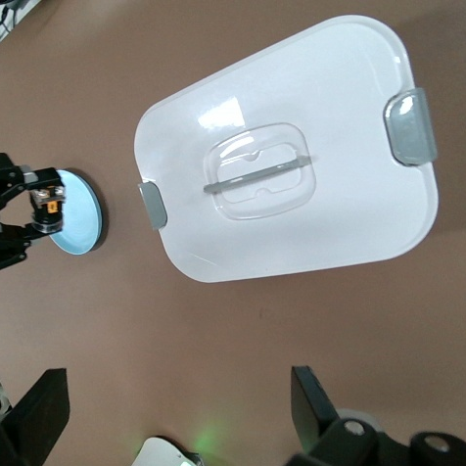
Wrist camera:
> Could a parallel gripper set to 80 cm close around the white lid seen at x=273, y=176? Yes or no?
Yes
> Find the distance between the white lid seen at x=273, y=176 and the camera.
42.0 cm
